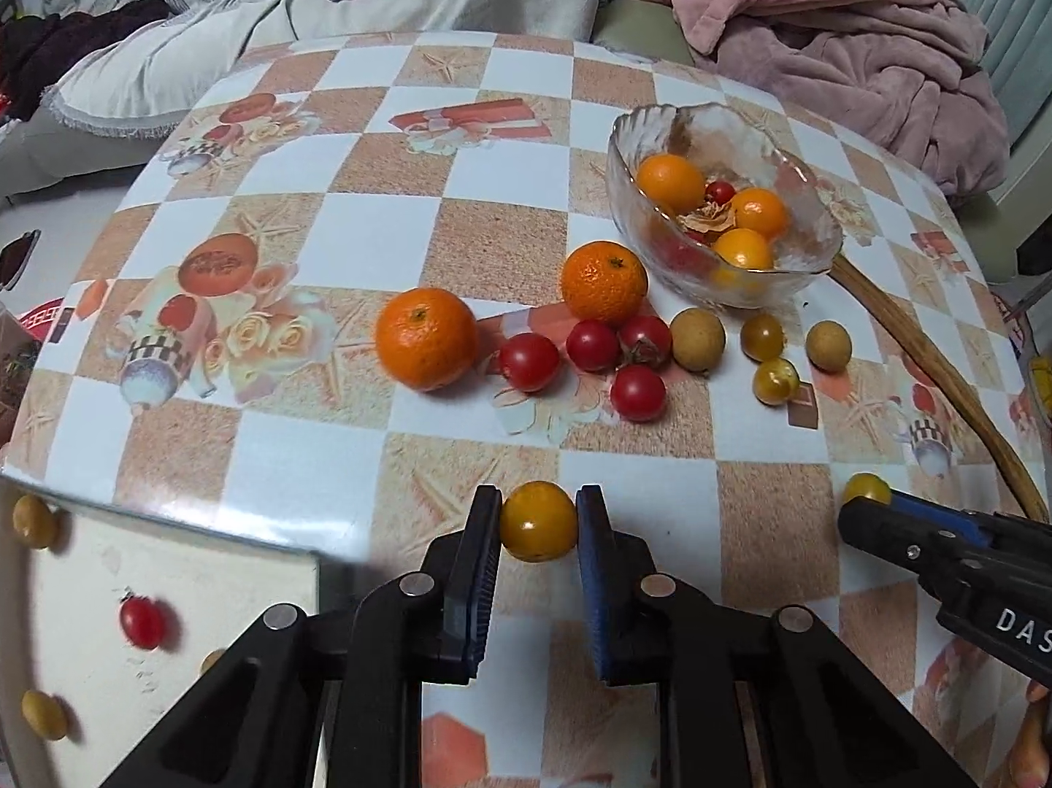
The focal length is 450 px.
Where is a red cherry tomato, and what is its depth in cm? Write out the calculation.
Position in the image: (528, 357)
Endpoints: (507, 339), (550, 381)
Span in pixels = sqrt((550 - 507)^2 + (381 - 339)^2) = 60 px
Physical span: about 2.2 cm
Distance = focal length * physical span / span in pixels = 450 * 2.2 / 60 = 16.5 cm
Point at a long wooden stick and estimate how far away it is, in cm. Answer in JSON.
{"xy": [922, 350], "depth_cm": 21.4}
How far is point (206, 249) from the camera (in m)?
0.188
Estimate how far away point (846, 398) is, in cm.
19.9
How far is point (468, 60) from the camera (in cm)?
28.1
